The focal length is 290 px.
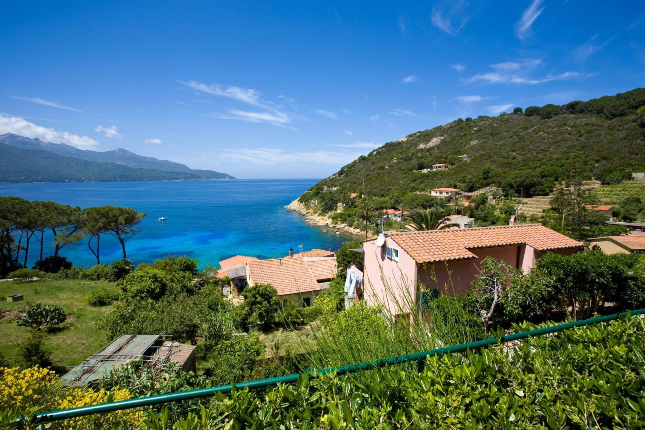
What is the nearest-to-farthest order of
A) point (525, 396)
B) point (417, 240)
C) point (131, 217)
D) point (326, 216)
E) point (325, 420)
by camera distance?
point (325, 420) → point (525, 396) → point (417, 240) → point (131, 217) → point (326, 216)

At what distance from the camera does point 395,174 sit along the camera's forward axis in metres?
72.8

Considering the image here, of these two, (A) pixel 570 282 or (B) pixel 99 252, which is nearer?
(A) pixel 570 282

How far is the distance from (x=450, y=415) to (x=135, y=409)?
247 cm

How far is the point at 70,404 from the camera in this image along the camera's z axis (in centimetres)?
307

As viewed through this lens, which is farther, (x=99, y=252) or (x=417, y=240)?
(x=99, y=252)

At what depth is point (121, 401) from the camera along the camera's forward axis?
5.74 feet

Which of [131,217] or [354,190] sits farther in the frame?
[354,190]

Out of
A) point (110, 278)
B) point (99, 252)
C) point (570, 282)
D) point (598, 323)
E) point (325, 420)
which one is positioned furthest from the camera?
point (99, 252)

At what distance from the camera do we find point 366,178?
76250 millimetres

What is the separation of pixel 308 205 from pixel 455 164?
3709cm

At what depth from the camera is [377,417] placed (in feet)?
5.38

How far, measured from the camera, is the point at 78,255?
39.8 meters

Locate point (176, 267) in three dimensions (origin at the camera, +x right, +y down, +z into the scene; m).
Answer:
(-11.20, 4.05, 22.20)

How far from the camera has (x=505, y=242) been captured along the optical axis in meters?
10.9

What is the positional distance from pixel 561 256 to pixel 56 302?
77.5ft

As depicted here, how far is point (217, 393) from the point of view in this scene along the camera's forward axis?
1.74 metres

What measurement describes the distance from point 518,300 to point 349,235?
4044 cm

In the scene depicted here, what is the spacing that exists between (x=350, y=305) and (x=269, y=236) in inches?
1590

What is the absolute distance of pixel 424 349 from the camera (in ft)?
7.93

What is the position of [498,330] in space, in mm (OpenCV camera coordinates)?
(1412, 923, 2324)

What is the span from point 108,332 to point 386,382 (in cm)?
1397

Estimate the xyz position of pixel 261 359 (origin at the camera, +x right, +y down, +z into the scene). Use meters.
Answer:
(-1.82, 4.33, 8.69)
